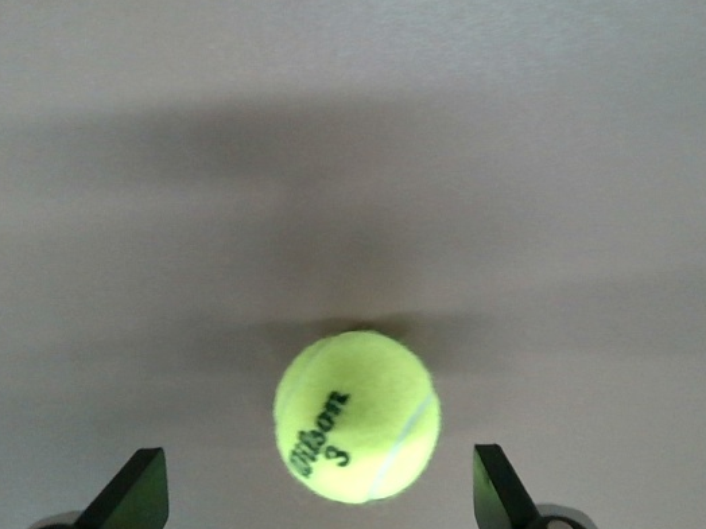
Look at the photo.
Prompt: Is the tennis ball small enough across to fit a 4 inches opening?
Response: Yep.

Prompt: Quick one: depth of the tennis ball? Measure in inches.
Response: 7.4

